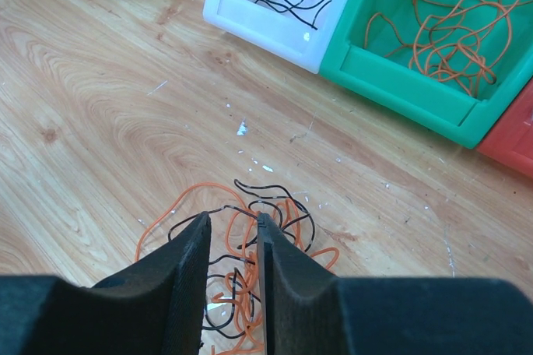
1. Along the line the hand is pointing, how far ahead of the fingertips does the red tray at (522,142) lie in cm? A rough figure will do. Leave out the unit.
7
2. Left/right offset of the red tray with respect to the end effector in cm? A rough figure will do.
right by 17
